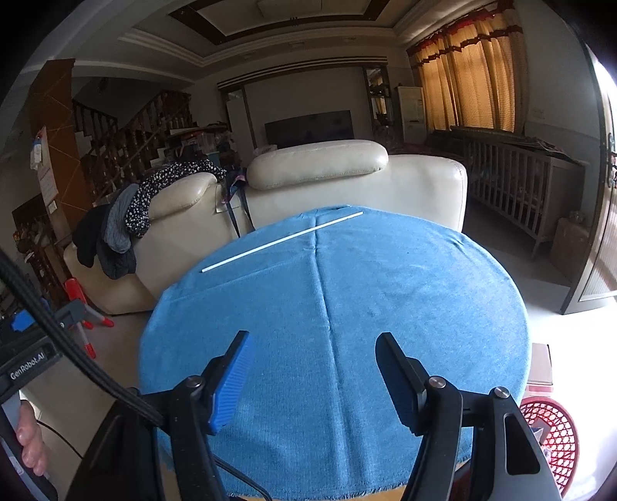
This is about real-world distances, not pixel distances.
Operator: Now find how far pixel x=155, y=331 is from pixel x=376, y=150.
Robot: 87.4 cm
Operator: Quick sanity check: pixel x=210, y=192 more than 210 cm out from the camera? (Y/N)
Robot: N
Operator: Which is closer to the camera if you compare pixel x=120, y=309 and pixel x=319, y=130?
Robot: pixel x=120, y=309
